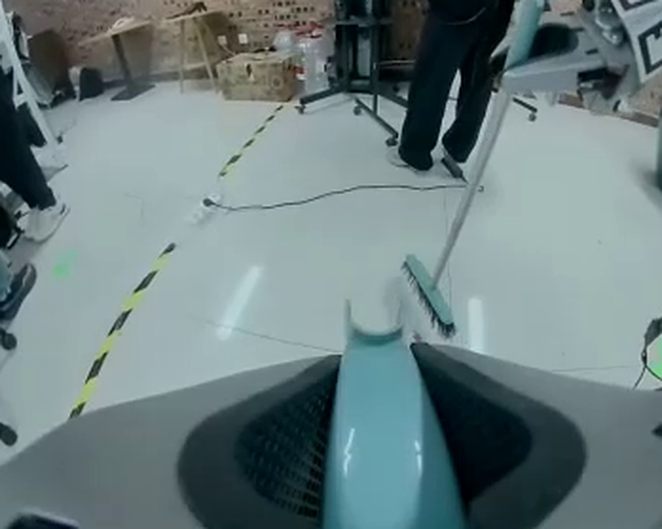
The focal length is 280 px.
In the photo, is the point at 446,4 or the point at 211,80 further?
the point at 211,80

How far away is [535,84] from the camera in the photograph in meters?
0.190

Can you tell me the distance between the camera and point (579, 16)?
158 mm

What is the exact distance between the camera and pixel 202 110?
1989mm

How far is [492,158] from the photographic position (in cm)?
135.4

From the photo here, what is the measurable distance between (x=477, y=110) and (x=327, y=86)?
4.759ft

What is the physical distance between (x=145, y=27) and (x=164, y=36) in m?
0.287

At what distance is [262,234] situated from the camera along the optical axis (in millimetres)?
1130

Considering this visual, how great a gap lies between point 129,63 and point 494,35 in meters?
3.835

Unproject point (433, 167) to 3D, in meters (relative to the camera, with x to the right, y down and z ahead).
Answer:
(0.514, -0.482, 1.323)

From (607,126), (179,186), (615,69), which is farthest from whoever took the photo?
(607,126)

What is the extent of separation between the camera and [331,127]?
1.638m

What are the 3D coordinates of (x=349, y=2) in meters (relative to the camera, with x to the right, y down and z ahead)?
(0.072, -1.735, 1.428)

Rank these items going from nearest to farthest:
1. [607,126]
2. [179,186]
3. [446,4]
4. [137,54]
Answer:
[446,4]
[179,186]
[607,126]
[137,54]

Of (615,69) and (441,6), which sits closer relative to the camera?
(615,69)

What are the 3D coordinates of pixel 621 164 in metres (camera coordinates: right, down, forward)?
(1.925, -0.590, 1.254)

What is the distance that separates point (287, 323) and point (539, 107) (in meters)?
2.554

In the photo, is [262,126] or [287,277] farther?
[262,126]

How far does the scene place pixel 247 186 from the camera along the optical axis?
1327mm

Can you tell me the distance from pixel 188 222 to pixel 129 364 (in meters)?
0.621

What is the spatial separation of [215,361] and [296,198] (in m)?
0.736

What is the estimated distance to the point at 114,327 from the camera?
0.919 m

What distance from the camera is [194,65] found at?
221.2cm
